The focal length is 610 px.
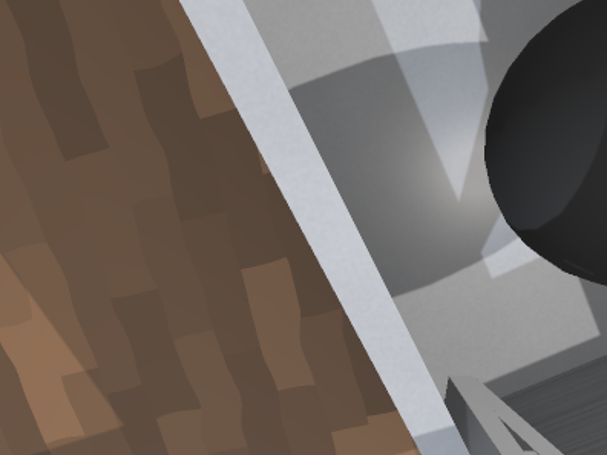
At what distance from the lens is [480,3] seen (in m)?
0.11

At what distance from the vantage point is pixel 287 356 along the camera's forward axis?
126 mm

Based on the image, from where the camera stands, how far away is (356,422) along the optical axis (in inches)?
5.21

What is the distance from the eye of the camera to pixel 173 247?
11.7 centimetres

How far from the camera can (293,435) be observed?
132 mm

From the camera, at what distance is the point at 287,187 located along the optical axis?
0.08 meters

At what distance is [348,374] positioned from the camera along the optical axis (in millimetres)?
129

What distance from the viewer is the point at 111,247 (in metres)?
0.12

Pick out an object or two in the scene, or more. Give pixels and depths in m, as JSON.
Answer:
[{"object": "tray", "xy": [400, 121], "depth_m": 0.111}]

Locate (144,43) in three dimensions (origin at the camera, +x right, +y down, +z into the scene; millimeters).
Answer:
(-28, -32, 106)

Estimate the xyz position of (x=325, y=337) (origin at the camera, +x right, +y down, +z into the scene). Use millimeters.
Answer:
(4, 23, 126)
